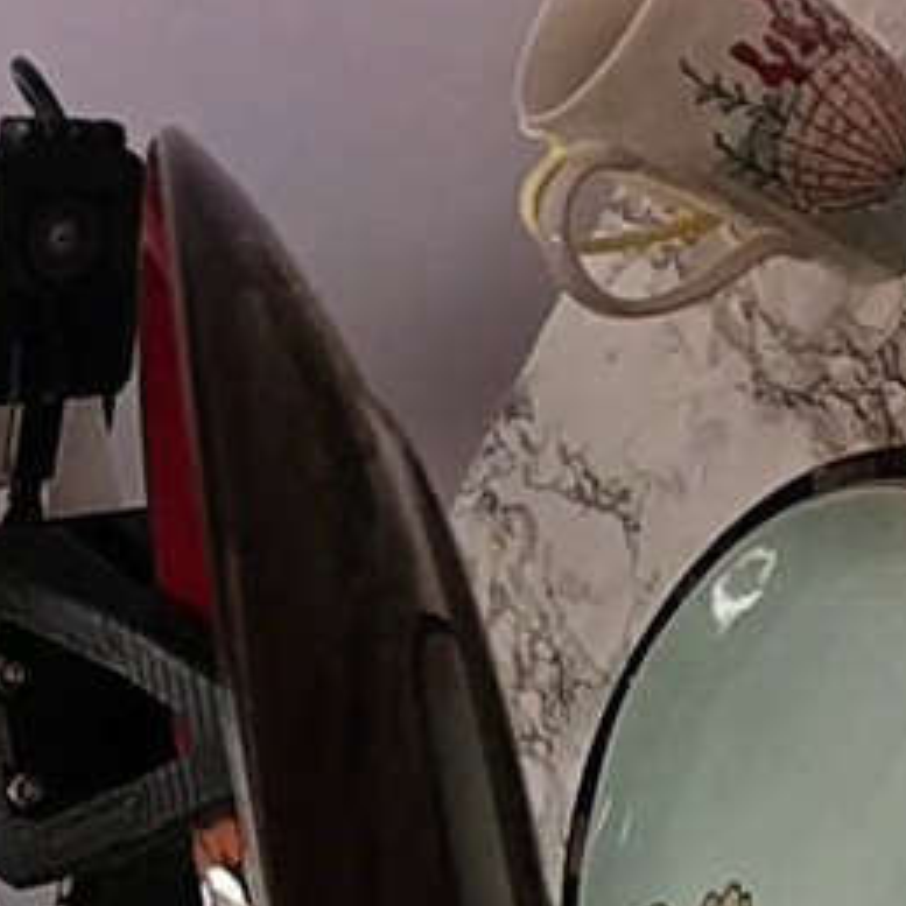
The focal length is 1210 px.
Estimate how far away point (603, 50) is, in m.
0.394
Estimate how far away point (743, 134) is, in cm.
34.8
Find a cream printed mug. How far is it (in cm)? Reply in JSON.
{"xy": [736, 89], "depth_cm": 33.8}
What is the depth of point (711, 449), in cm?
46.5
